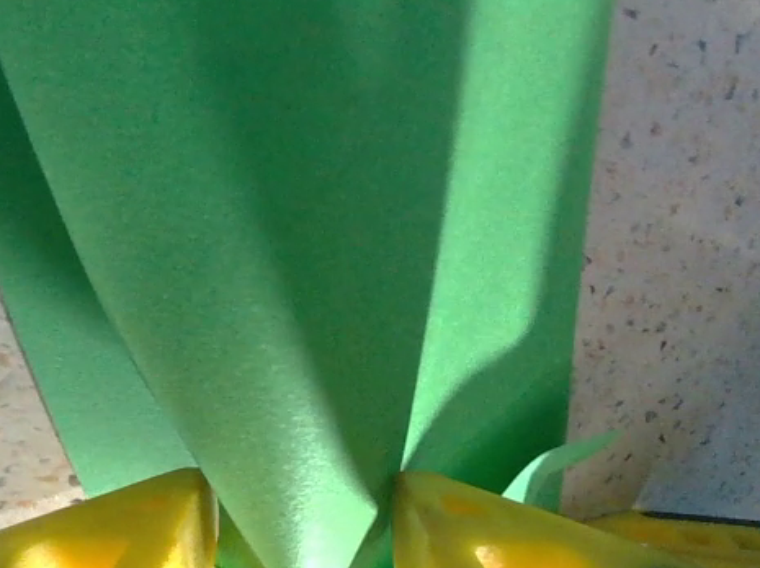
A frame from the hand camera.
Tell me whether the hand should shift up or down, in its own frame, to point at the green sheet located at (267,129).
up
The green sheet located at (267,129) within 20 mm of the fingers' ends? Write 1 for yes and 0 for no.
0
